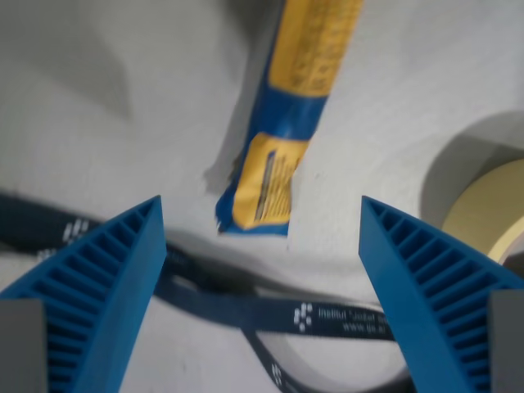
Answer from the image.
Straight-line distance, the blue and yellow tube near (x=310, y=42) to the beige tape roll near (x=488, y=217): 124 mm.
